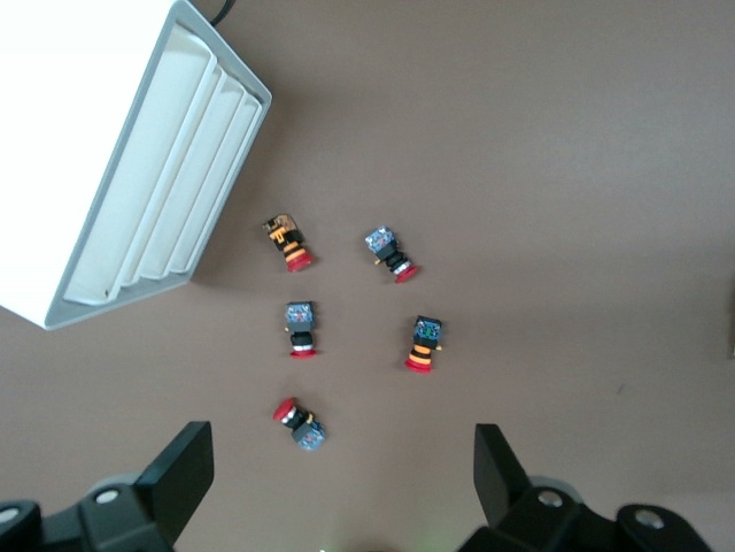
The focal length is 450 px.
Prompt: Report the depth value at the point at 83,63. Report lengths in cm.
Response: 32.4

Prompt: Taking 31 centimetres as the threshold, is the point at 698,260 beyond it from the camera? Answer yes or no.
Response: Yes

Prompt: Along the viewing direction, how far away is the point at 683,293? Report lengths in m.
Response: 0.629

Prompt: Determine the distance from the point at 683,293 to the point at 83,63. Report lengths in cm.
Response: 74.6

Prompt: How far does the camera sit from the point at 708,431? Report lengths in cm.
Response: 65.8

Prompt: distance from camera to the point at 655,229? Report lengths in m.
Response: 0.616

